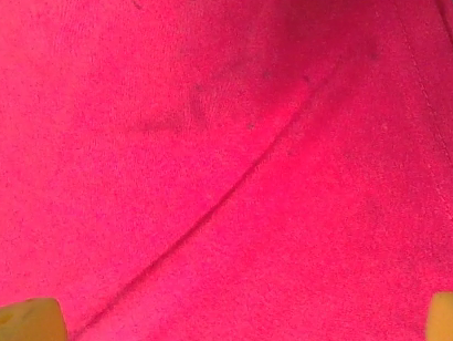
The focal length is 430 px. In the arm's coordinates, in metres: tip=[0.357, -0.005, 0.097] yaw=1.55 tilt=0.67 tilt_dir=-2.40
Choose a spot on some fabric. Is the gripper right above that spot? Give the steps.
Fabric: pixel (179, 110)
Going straight down, the gripper lands at: (348, 247)
Gap right in the image ≈ -0.077 m
Gap up in the image ≈ 0.058 m
Image right, in the arm's axes = (cos(yaw), sin(yaw)) = (cos(1.55), sin(1.55)) = (0.021, 1.000)
Image up, in the arm's axes = (-sin(yaw), cos(yaw)) = (-1.000, 0.021)
Move = gap right * image right + gap up * image up = -0.077 * (0.021, 1.000) + 0.058 * (-1.000, 0.021) = (-0.060, -0.076) m
Target = tip + move = (0.357, -0.005) + (-0.060, -0.076) = (0.297, -0.081) m
Distance to move = sqrt((-0.060)^2 + (-0.076)^2) = 0.097 m
Lined up (within 0.02 m)? 0.097 >= 0.02, so no
